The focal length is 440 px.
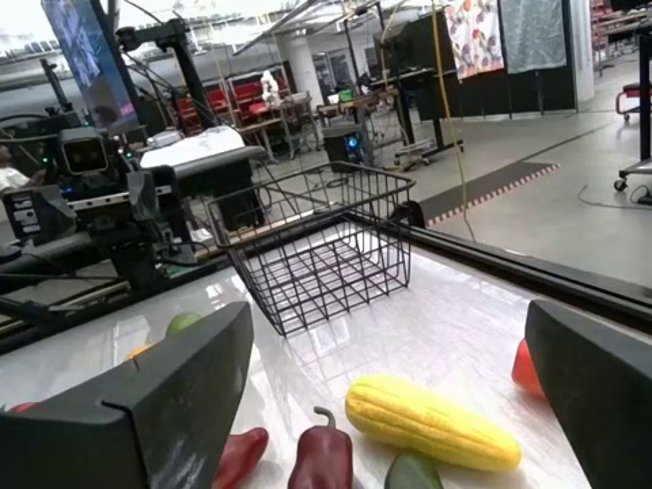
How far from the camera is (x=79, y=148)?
55.0cm

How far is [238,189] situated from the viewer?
3.995 ft

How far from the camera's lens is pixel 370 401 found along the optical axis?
0.296 m

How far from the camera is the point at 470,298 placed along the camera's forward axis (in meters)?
0.451

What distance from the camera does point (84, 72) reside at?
1250 millimetres

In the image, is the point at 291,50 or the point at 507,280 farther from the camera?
the point at 291,50

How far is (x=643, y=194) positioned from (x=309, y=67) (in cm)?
356.2

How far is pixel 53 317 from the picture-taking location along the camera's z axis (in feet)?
2.263

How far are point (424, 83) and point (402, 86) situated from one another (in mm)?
217

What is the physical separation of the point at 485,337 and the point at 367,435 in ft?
0.475

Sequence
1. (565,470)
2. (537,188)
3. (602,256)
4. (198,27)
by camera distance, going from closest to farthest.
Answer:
(565,470) → (602,256) → (537,188) → (198,27)

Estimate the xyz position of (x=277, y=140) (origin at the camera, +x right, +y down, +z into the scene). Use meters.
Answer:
(-0.529, -1.156, 4.978)

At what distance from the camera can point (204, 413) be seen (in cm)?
8.2

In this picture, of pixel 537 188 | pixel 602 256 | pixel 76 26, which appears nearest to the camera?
pixel 76 26

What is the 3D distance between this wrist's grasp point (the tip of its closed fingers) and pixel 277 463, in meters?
0.246

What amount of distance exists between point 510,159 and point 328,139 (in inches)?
74.71

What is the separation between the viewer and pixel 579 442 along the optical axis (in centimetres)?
8.4

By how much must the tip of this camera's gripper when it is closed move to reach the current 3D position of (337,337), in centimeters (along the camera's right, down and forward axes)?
(-0.4, 7.5, 34.2)

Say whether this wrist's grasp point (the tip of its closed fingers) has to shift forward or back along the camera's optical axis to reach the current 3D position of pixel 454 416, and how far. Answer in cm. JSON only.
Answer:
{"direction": "forward", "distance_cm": 15.6}

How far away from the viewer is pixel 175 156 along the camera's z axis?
1260mm

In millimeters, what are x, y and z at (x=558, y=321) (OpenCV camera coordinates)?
(49, 16, 90)

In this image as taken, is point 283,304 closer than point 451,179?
Yes

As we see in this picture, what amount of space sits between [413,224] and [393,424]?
0.460 meters

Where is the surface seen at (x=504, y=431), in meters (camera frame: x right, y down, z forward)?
(0.106, 0.111, 0.256)

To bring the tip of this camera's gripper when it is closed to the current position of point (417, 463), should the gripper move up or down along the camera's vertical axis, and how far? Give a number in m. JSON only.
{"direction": "down", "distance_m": 0.113}

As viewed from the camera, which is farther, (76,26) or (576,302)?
(76,26)

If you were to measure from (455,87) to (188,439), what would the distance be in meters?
6.375
